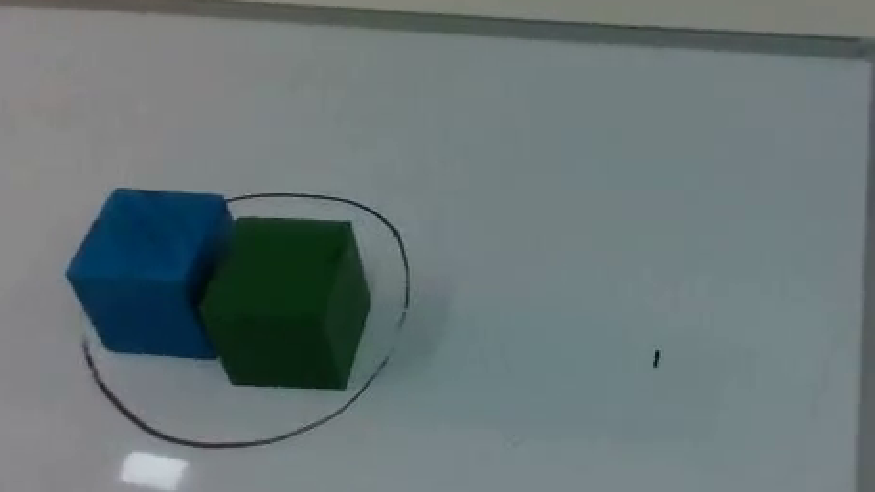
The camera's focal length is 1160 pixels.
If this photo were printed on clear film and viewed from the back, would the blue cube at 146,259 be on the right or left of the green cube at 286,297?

right

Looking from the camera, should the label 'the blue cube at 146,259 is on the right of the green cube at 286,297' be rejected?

yes

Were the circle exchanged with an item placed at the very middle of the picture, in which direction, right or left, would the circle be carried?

right

